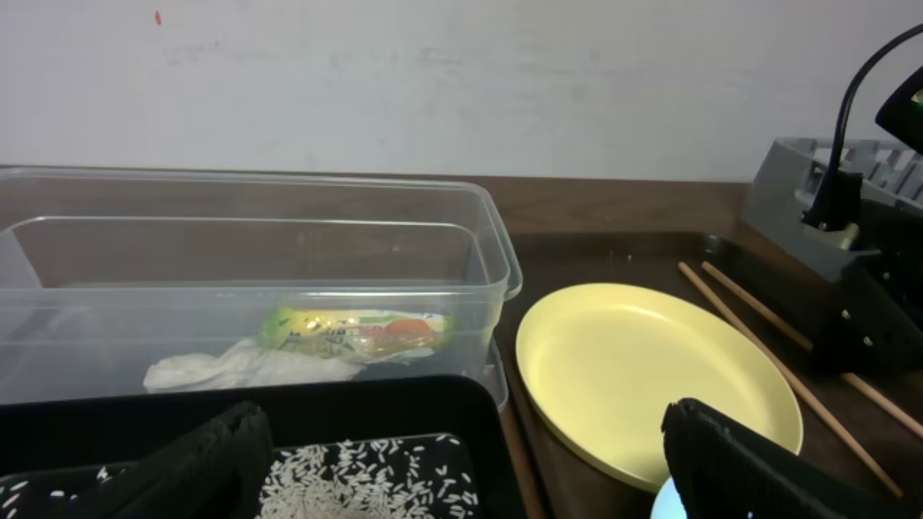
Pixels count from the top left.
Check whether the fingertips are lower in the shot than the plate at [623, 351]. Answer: yes
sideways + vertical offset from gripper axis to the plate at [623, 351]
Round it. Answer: right: 5 in / down: 6 in
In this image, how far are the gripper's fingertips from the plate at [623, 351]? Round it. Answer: approx 11 in
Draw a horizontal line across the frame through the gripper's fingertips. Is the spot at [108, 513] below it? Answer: yes
